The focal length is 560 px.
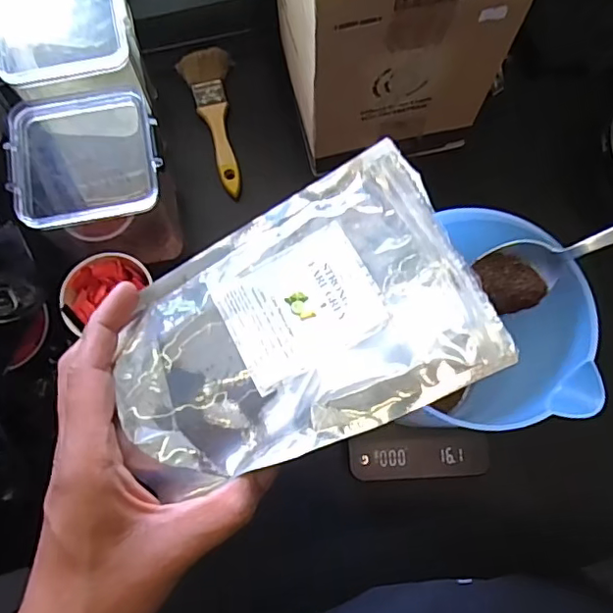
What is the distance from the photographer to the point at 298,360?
25.6 centimetres

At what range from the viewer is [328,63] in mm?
429

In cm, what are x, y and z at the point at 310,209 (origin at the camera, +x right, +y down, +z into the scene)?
(0.2, -5.0, 28.6)

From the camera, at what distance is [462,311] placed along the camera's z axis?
265 millimetres

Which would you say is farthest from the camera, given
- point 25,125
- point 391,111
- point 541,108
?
point 541,108

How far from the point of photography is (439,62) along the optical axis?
0.461 metres

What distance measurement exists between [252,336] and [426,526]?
14.65 inches

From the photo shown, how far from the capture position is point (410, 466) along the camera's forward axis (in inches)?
19.64

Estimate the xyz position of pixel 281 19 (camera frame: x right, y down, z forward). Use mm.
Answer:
(-25, -288, 559)

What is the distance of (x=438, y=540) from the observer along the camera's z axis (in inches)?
21.20

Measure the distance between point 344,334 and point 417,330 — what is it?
0.132 ft

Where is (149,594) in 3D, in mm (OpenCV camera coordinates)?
(-70, 128, 246)

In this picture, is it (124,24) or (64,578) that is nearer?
(64,578)

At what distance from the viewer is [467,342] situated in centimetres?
26.0

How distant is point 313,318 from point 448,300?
67mm

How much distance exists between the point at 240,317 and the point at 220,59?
0.449 meters

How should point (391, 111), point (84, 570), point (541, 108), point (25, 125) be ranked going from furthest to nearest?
point (541, 108)
point (391, 111)
point (25, 125)
point (84, 570)

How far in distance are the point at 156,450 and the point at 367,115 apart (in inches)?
14.53

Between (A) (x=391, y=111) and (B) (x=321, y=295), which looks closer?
(B) (x=321, y=295)

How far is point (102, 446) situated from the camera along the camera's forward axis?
246 mm

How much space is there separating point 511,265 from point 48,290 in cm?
35.9

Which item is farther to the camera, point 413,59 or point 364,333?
point 413,59

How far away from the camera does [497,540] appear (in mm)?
520
